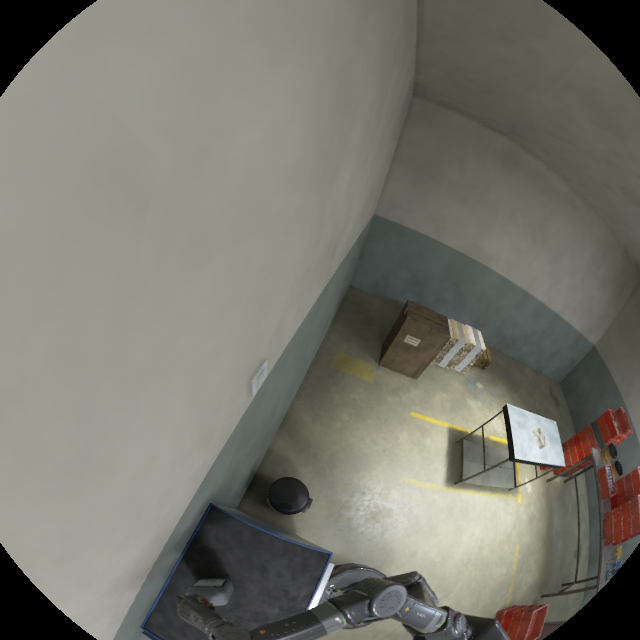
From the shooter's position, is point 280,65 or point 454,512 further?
point 454,512

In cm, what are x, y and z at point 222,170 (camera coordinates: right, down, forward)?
(-10.5, -16.1, 20.2)

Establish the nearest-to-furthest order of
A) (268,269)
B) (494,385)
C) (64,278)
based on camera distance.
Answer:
(64,278) → (268,269) → (494,385)

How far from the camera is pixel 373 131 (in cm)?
78.4

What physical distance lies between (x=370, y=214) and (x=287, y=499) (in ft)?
8.637

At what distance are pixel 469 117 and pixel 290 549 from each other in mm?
3916

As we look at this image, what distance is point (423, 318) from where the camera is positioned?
7.029 ft

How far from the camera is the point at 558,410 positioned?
2.495m

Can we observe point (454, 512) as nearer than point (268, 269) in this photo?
No

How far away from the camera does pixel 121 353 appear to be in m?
0.164

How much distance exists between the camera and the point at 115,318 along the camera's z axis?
0.148 meters

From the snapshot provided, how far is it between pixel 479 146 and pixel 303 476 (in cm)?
393.4

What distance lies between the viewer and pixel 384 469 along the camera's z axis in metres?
1.660

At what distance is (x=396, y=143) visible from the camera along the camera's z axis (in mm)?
2132

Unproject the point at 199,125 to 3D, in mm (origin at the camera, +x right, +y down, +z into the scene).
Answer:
(-107, -173, 139)

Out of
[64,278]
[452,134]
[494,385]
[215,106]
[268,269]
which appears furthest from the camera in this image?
[494,385]

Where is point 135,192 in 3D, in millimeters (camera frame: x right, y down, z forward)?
(-140, -97, 121)

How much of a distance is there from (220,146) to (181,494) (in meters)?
0.629

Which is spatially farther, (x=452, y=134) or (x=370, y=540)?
(x=452, y=134)

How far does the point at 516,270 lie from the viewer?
99.57 inches

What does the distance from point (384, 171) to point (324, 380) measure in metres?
2.208

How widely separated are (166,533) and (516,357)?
197.25 inches

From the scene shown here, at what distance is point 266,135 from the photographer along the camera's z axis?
0.766 feet
